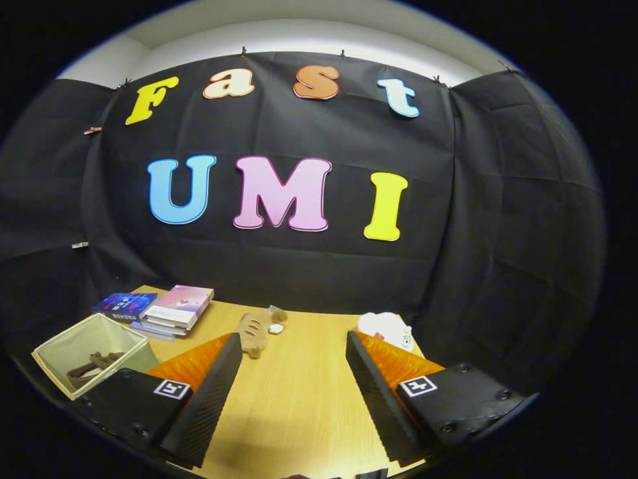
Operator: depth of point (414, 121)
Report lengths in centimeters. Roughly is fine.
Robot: 77
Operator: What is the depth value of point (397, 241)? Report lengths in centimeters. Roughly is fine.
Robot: 88
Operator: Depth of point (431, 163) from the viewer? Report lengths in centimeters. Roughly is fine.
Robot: 83
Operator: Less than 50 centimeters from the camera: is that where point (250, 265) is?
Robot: no
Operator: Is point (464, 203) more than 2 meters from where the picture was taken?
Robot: no
